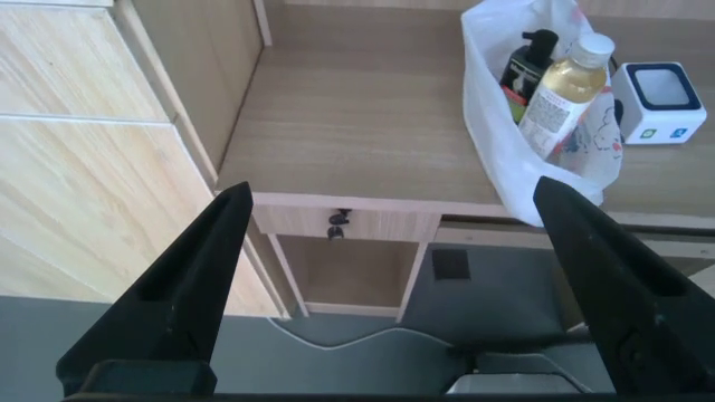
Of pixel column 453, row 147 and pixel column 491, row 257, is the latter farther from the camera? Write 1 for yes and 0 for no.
1
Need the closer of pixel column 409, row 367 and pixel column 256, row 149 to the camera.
pixel column 256, row 149
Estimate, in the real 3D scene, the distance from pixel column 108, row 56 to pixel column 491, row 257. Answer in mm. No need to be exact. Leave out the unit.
1158
